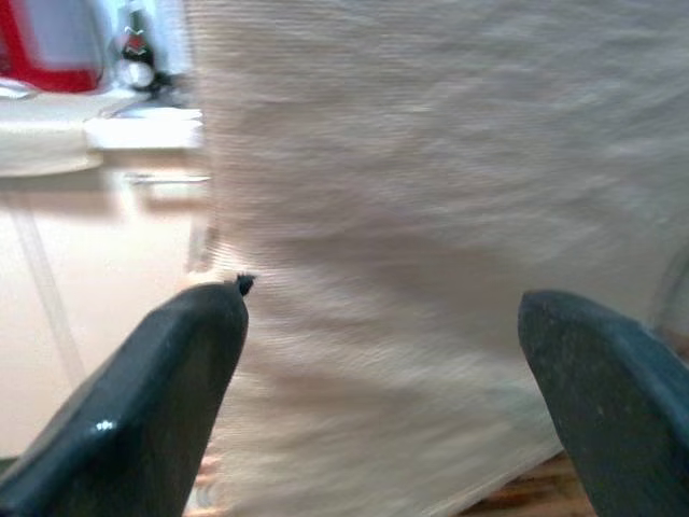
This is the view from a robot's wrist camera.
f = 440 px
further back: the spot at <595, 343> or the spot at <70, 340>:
the spot at <70, 340>
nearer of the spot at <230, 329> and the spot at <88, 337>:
the spot at <230, 329>
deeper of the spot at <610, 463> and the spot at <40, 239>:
the spot at <40, 239>
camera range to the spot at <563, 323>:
82 millimeters
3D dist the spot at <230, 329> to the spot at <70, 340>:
915 millimeters
